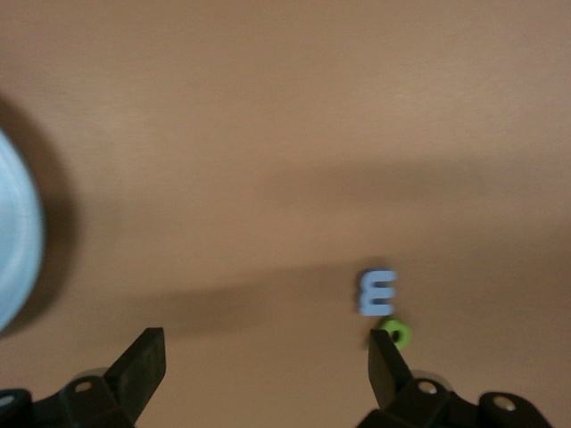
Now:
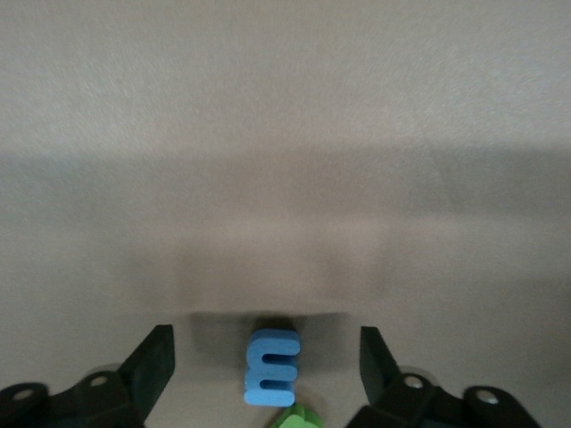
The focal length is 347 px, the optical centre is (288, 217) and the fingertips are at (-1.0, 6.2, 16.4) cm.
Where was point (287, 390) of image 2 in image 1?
[387, 303]
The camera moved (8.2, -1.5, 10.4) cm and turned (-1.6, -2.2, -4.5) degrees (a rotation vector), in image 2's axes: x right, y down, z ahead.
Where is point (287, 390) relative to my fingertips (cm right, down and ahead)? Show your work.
Match in image 1: (387, 303)
Lens distortion: small
Without the rotation = (387, 303) rotated by (1.6, 2.2, 4.5) degrees = (394, 302)
Shift in x = 394 - 287 = 107 px
Pixels from centre = 394 - 288 = 106 px
Depth = (focal length * move right - pixels from centre * move ahead) / shift = (347 * 8.2 - 106 * 10.4) / 107 = (2845.4 - 1102.4) / 107 = 1743 / 107 = 16.3 cm
Right of the camera = (x - centre x) * depth / focal length = (287 - 288) * 16.3 / 347 = 0.0 cm
Down from the camera = (y - centre y) * depth / focal length = (390 - 217) * 16.3 / 347 = 8.1 cm
From the fingertips = (right, down, depth) - fingertips = (0.0, 8.1, 16.3) - (-1.0, 6.2, 16.4) = (1.0, 1.9, -0.1) cm
Between the fingers? no
